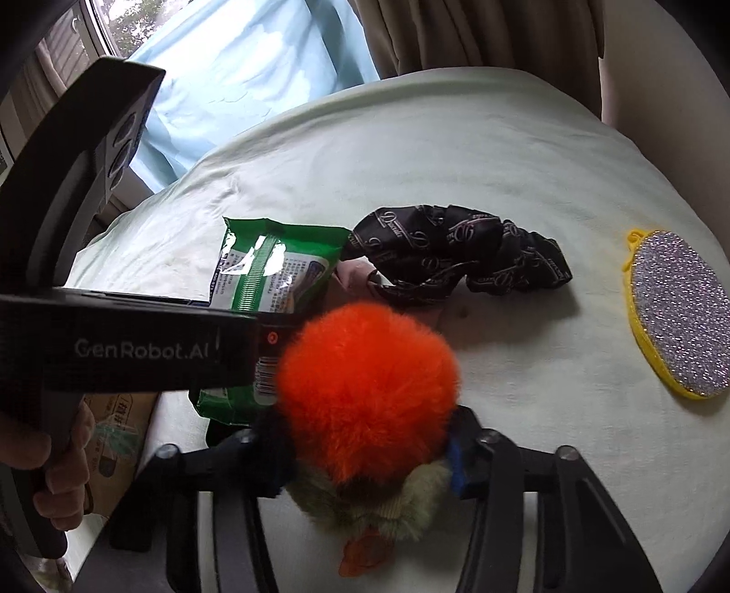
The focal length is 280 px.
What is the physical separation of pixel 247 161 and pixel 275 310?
484mm

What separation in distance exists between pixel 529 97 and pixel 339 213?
0.371 metres

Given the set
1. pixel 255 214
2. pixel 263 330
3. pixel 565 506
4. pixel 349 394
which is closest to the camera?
pixel 565 506

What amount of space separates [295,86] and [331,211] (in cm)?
77.2

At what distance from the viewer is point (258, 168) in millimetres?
409

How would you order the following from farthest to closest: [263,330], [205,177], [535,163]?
[205,177]
[535,163]
[263,330]

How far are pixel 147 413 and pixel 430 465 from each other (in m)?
0.230

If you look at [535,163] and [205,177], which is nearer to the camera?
[535,163]

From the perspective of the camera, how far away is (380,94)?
37.3cm

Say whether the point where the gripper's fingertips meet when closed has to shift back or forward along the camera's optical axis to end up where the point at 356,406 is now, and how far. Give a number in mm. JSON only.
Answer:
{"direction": "back", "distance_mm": 46}

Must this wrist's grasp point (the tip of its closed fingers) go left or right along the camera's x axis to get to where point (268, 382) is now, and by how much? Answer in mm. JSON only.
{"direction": "left", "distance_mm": 42}

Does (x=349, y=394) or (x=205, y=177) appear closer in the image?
(x=349, y=394)

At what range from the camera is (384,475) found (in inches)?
3.22

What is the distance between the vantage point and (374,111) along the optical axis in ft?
1.242

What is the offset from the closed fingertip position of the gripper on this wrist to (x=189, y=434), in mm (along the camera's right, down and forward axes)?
(-124, 50, 26)

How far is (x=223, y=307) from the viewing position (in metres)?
0.119

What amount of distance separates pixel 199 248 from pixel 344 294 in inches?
10.69

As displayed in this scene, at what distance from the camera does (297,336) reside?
0.368 feet

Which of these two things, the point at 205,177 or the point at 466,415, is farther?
the point at 205,177

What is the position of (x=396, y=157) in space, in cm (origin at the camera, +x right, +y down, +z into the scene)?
(3.4, -16.5, 26.7)

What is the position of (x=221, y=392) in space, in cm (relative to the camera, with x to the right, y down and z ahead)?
(-6.8, 3.8, 11.7)

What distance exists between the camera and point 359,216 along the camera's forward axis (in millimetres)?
224

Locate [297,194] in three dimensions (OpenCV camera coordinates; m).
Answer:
(-0.076, -0.132, 0.290)

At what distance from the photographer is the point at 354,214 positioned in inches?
8.98

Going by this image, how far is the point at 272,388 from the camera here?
112mm

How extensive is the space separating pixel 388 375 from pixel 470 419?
0.116 ft

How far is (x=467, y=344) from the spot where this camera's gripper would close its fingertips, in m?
0.054
